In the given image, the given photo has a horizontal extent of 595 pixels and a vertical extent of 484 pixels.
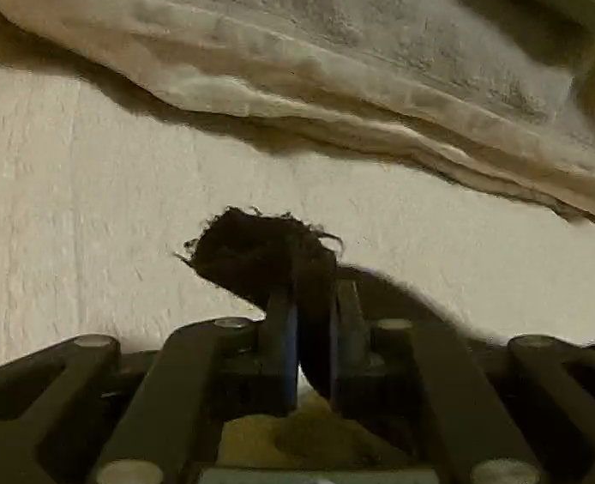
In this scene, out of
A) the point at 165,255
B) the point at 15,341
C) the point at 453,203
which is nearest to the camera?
the point at 15,341

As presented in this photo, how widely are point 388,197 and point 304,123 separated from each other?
0.226ft

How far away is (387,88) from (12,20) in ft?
0.747

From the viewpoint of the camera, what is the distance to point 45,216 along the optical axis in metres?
0.242

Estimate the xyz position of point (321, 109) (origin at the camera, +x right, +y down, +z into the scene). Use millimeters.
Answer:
(14, -78, 372)

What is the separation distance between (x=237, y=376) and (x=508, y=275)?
0.332 m

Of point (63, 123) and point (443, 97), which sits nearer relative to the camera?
point (63, 123)

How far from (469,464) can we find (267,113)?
317 millimetres

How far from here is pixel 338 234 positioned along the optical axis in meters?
0.336

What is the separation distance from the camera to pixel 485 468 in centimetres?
6.4

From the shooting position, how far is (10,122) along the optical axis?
0.266 m

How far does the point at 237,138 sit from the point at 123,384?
27.2 cm

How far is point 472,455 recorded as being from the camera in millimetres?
66

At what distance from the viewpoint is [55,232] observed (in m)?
0.239

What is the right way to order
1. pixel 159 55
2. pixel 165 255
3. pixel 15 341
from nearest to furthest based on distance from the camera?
pixel 15 341 → pixel 165 255 → pixel 159 55

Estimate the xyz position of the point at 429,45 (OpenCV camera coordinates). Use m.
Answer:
(0.086, -0.127, 0.397)

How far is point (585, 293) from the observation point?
436 millimetres

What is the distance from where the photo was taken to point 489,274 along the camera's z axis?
386 millimetres

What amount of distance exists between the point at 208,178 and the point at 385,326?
8.57 inches

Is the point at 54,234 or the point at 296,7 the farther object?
the point at 296,7

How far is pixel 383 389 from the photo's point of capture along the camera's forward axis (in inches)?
3.82

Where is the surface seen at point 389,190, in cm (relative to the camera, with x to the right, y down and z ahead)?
(5.8, -3.2, 39.7)

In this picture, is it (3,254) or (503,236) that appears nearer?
(3,254)
